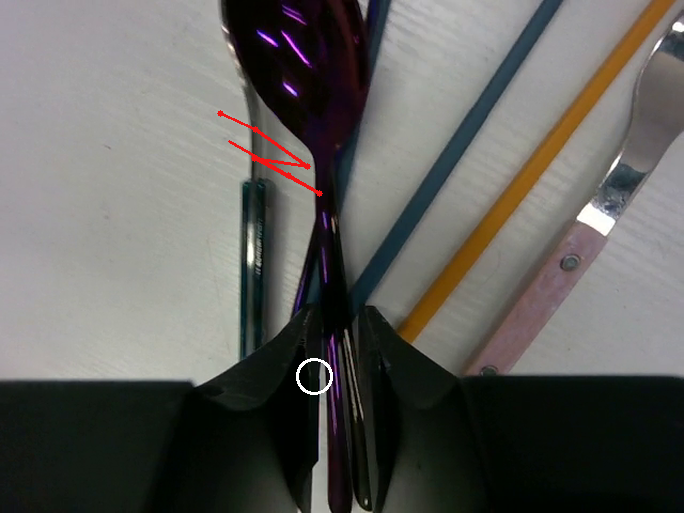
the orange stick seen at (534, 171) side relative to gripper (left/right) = right
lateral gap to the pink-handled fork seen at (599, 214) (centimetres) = right by 8.2
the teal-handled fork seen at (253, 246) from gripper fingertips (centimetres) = 3.8
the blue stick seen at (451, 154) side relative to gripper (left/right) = right
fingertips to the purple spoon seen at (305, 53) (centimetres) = 8.4
